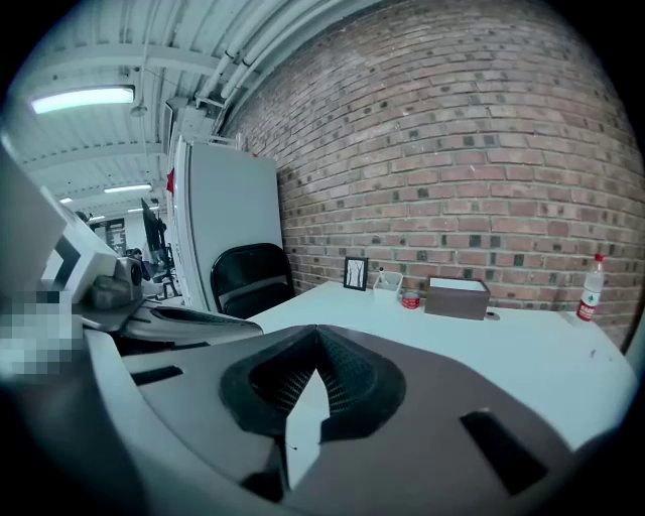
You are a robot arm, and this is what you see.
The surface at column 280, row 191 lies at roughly 38.2in from the camera.
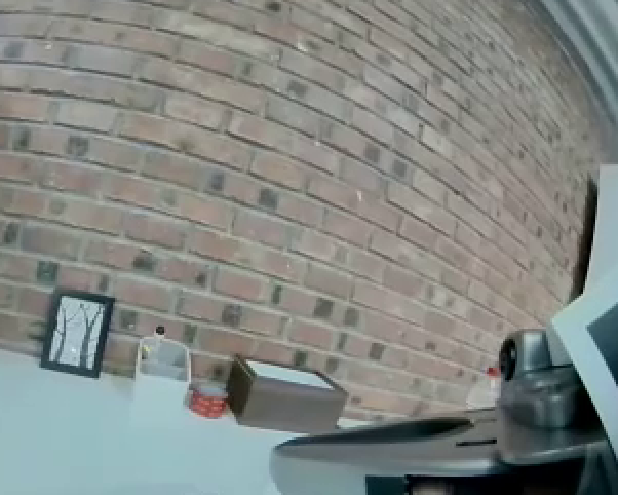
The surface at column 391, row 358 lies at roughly 29.9in from the camera.
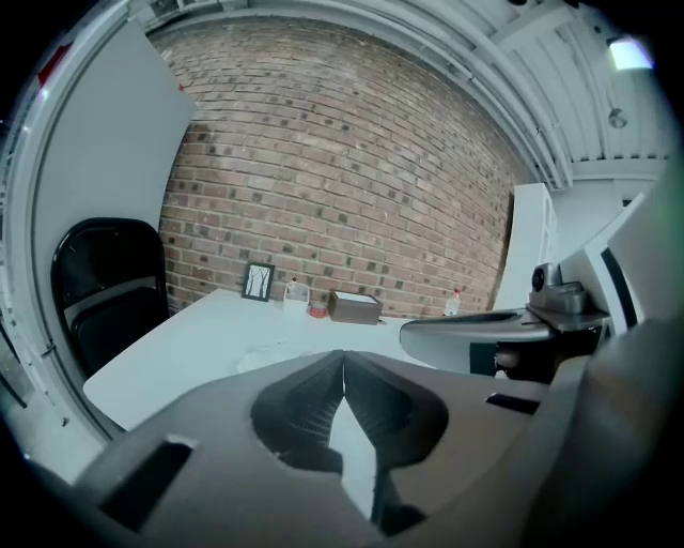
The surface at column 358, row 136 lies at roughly 23.6in from the camera.
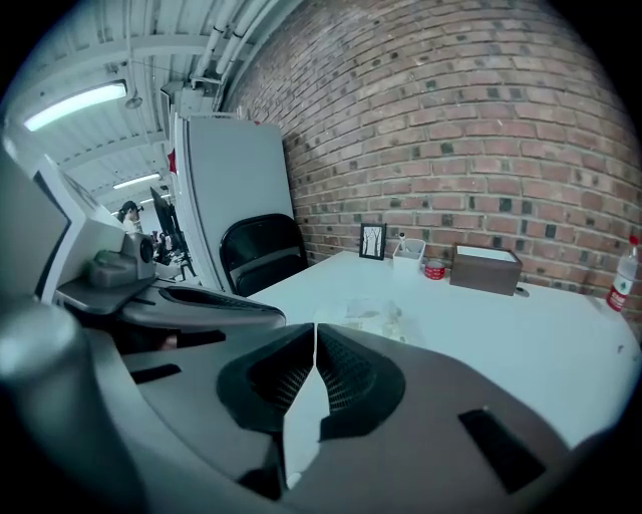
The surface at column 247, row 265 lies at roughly 27.4in from the camera.
